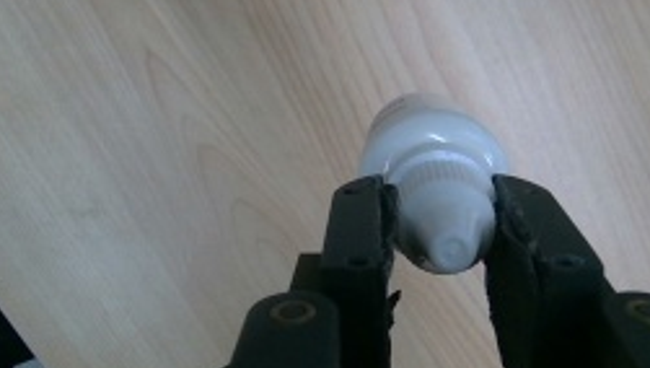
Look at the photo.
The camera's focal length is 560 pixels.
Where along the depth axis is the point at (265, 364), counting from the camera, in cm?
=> 6.3
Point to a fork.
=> not found
